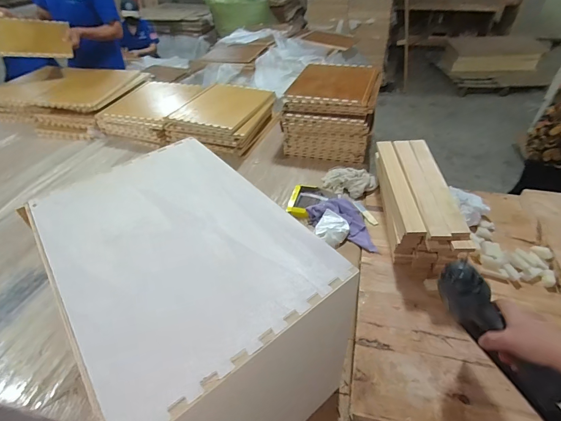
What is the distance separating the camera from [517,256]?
2.449 feet

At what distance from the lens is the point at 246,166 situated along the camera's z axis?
1.098 metres

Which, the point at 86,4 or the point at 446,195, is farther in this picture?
the point at 86,4

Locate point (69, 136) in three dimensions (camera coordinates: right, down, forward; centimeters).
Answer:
(-83.7, -29.5, 131.2)

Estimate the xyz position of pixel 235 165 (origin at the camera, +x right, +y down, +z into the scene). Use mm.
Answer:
(-151, -155, 1112)

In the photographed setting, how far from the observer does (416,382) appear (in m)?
0.570

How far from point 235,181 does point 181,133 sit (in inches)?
29.53

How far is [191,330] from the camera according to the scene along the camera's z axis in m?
0.311

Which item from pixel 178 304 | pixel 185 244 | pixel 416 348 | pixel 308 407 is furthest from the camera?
pixel 416 348

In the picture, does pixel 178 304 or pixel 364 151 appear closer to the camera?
pixel 178 304

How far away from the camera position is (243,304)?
0.332 m

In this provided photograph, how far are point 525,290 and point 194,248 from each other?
2.381ft

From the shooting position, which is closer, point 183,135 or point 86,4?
point 183,135

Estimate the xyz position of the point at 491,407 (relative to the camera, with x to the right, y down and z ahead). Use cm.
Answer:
(35.4, 33.0, 53.3)

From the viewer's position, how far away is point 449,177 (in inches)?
95.67

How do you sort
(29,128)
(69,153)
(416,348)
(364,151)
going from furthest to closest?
(29,128)
(69,153)
(364,151)
(416,348)

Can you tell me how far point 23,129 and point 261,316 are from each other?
5.062 ft

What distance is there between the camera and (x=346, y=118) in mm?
1018

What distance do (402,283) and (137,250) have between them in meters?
0.570

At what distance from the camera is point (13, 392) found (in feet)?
1.978

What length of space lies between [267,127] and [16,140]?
0.994 m

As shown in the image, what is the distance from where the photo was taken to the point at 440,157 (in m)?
2.444

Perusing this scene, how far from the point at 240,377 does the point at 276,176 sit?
0.636m
